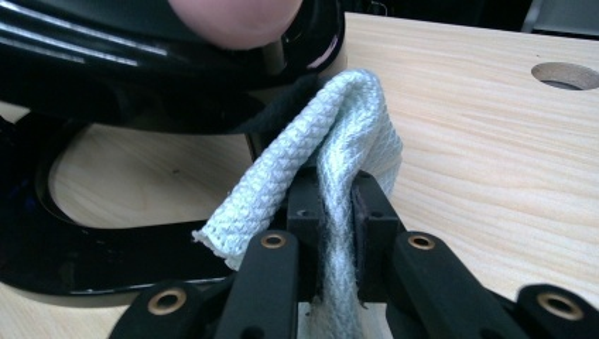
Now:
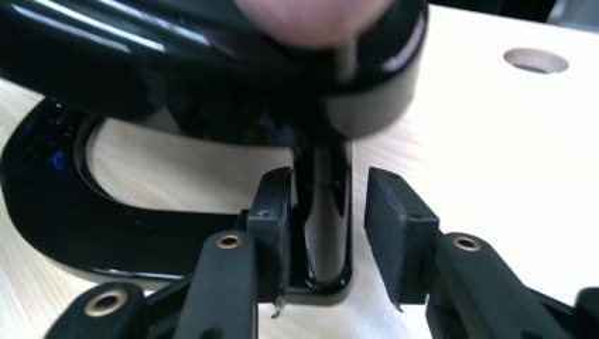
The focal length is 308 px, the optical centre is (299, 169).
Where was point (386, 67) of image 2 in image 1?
moved
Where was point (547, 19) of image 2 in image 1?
[523, 24]
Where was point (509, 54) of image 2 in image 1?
[535, 70]
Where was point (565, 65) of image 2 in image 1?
[596, 79]
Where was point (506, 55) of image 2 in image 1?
[533, 72]
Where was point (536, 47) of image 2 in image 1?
[558, 61]
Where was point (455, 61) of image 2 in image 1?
[481, 81]
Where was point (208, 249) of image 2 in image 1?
on the gripper
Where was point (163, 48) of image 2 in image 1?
moved
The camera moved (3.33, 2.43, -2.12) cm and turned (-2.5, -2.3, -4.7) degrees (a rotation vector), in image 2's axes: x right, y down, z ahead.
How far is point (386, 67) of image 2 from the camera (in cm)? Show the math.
In image 1: it moved, so can't triangulate
Depth ~ 6.2 cm
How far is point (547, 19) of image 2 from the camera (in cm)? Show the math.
In image 1: (523, 24)
Lens distortion: small
Corrected for the turn = (523, 24) rotated by (2.5, 2.3, 4.7) degrees = (560, 23)
Disparity in x = 560 - 547 = 13 px
Pixels from centre = 560 - 299 = 261 px
Depth = (focal length * move right - pixels from centre * move ahead) / disparity = (308 * 3.33 - 261 * (-2.12)) / 13 = (1025.64 - (-553.32)) / 13 = 1578.96 / 13 = 121.5 cm
